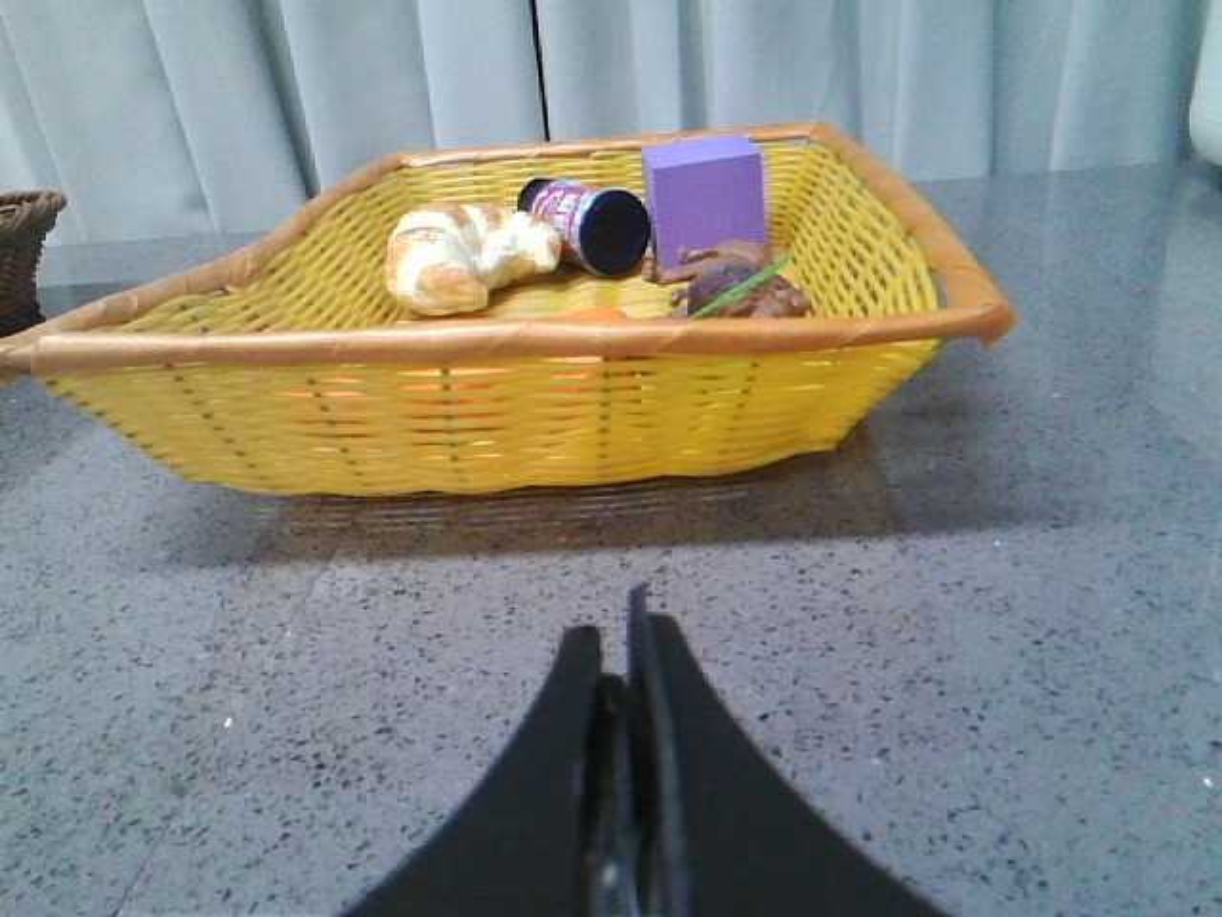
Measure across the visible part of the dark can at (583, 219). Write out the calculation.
True span ≈ 4.1 cm
Opposite edges: (576, 262), (589, 187)
Apparent span = sqrt((589 - 576)^2 + (262 - 187)^2) = 76 px
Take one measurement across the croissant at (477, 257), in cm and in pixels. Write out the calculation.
True span ≈ 9.1 cm
Opposite edges: (388, 257), (558, 257)
Apparent span = 558 - 388 = 170 px
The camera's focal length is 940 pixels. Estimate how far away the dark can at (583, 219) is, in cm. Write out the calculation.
Depth = focal length * true span / apparent span = 940 * 4.1 / 76 = 50.7 cm
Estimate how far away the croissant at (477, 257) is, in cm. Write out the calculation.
Depth = focal length * true span / apparent span = 940 * 9.1 / 170 = 50.3 cm
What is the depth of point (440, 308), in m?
0.478
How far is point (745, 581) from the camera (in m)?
0.274
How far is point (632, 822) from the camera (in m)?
0.100
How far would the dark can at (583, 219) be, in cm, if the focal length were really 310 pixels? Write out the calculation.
Depth = focal length * true span / apparent span = 310 * 4.1 / 76 = 16.7 cm
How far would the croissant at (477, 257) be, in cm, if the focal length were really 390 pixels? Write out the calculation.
Depth = focal length * true span / apparent span = 390 * 9.1 / 170 = 20.9 cm
